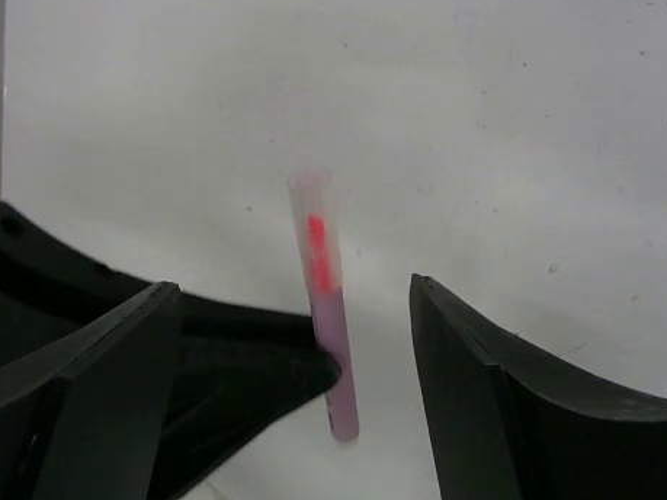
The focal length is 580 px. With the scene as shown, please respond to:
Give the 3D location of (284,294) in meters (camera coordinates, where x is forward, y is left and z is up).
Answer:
(0.356, 0.031, -0.027)

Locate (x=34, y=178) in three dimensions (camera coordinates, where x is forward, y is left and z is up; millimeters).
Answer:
(605, 324, 77)

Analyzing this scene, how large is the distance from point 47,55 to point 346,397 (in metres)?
0.517

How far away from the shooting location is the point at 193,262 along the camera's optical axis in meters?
0.417

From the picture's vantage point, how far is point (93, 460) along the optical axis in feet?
0.302

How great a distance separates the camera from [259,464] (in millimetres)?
390

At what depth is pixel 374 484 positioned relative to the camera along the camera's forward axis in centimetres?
32.3

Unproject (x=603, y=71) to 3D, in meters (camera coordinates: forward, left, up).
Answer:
(0.220, -0.104, 0.069)

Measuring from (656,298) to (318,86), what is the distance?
0.196 metres

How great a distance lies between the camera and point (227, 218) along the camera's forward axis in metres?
0.386

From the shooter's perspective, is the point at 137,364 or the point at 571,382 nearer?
the point at 571,382

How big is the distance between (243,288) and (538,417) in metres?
0.326

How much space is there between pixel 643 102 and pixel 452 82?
0.268ft

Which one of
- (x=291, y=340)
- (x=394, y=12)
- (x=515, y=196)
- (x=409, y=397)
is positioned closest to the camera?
(x=291, y=340)

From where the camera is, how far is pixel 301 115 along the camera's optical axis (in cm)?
33.0

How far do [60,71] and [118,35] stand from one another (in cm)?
11.6

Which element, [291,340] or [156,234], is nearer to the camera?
[291,340]

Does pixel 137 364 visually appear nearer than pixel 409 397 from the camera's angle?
Yes

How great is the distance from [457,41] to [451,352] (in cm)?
19.2

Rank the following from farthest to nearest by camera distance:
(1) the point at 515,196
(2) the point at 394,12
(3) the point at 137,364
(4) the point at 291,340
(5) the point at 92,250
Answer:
(5) the point at 92,250
(2) the point at 394,12
(1) the point at 515,196
(4) the point at 291,340
(3) the point at 137,364

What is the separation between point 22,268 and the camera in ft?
0.549

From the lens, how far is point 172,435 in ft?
0.615

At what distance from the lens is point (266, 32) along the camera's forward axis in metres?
0.341
